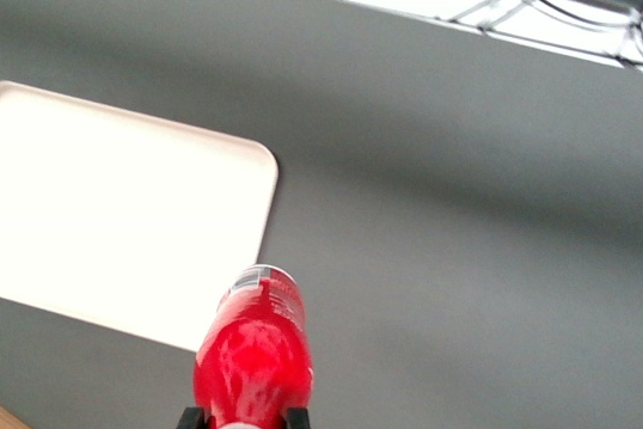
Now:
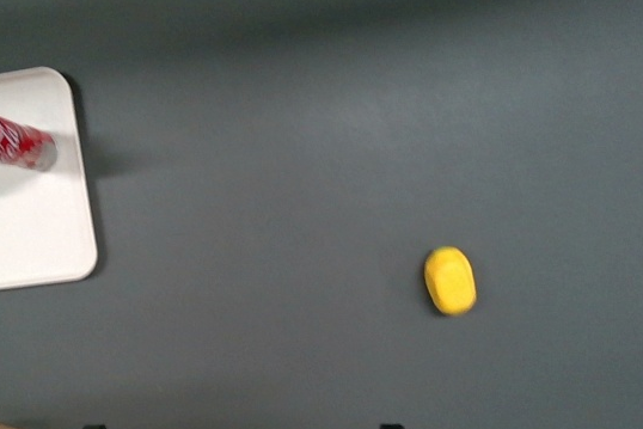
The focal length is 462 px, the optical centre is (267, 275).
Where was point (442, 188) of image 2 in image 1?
[582, 404]
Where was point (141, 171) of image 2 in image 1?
[309, 277]
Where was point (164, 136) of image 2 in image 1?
[345, 253]
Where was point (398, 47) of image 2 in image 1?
[597, 262]
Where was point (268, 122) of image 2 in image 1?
[449, 281]
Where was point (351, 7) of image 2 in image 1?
[571, 209]
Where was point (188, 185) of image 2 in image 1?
[348, 308]
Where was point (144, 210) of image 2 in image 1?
hidden
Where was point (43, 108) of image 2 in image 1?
[239, 178]
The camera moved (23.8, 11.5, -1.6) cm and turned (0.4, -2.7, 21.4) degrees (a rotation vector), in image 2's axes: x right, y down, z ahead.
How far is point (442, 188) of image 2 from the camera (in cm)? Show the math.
Match in image 1: (582, 404)
Lens distortion: small
With the camera's turn undone = (582, 404) rotated by (-0.4, 2.7, -21.4) degrees = (642, 279)
Parallax in x = 642 - 442 = 200 px
Pixels from centre = 642 - 267 = 375 px
Depth = (focal length · move right - pixels from centre · move ahead) / parallax = (462 · 23.8 - 375 · (-1.6)) / 200 = (10995.6 - (-600)) / 200 = 11595.6 / 200 = 58.0 cm
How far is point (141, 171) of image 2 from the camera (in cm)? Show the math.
Match in image 1: (309, 277)
Lens distortion: small
With the camera's turn undone = (309, 277) rotated by (-0.4, 2.7, -21.4) degrees = (329, 261)
Parallax in x = 329 - 141 = 188 px
Pixels from centre = 329 - 267 = 62 px
Depth = (focal length · move right - pixels from centre · move ahead) / parallax = (462 · 23.8 - 62 · (-1.6)) / 188 = (10995.6 - (-99.2)) / 188 = 11094.8 / 188 = 59.0 cm
